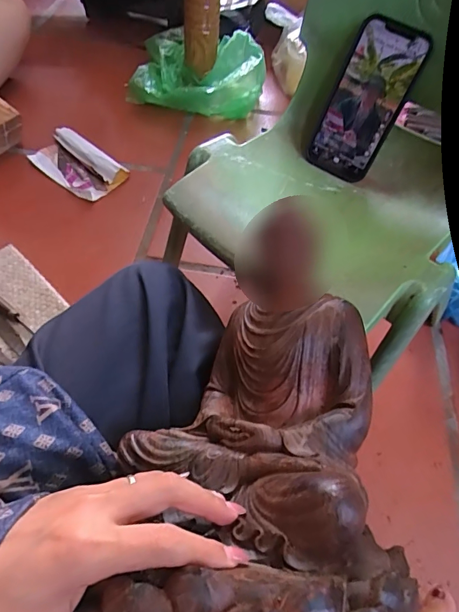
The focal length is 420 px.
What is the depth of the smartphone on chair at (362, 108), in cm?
48.1
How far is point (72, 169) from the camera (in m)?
0.844
